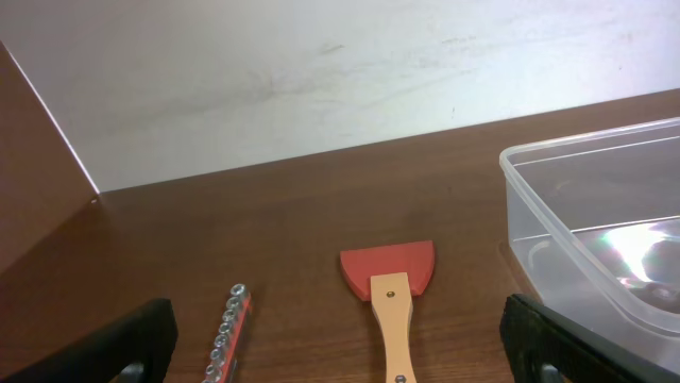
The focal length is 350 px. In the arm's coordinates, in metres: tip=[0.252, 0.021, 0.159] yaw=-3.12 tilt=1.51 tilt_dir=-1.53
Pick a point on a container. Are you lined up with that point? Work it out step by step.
Container: pixel (593, 181)
Where the gripper would land, going straight down: below the image
Error right in the image ≈ 0.206 m
Error up in the image ≈ 0.204 m
Image right, in the arm's axes = (cos(yaw), sin(yaw)) = (cos(-3.12), sin(-3.12)) = (-1.000, -0.022)
Image up, in the arm's axes = (-sin(yaw), cos(yaw)) = (0.022, -1.000)
Move = error right × image right + error up × image up = 0.206 × (-1.000, -0.022) + 0.204 × (0.022, -1.000) = (-0.202, -0.209) m
Target = tip + move = (0.252, 0.021) + (-0.202, -0.209) = (0.050, -0.188) m
Length of the move = √((-0.202)² + (-0.209)²) = 0.291 m
Lined up (within 0.02 m)? 0.291 ≥ 0.02, so no
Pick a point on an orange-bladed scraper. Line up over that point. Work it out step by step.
Orange-bladed scraper: pixel (386, 270)
Where the gripper would land, going straight down: below the image
Error right in the image ≈ 0.012 m
Error up in the image ≈ 0.184 m
Image right, in the arm's axes = (cos(yaw), sin(yaw)) = (cos(-3.12), sin(-3.12)) = (-1.000, -0.022)
Image up, in the arm's axes = (-sin(yaw), cos(yaw)) = (0.022, -1.000)
Move = error right × image right + error up × image up = 0.012 × (-1.000, -0.022) + 0.184 × (0.022, -1.000) = (-0.008, -0.184) m
Target = tip + move = (0.252, 0.021) + (-0.008, -0.184) = (0.244, -0.163) m
Length of the move = √((-0.008)² + (-0.184)²) = 0.184 m
Already lined up (within 0.02 m)? 0.184 ≥ 0.02, so no
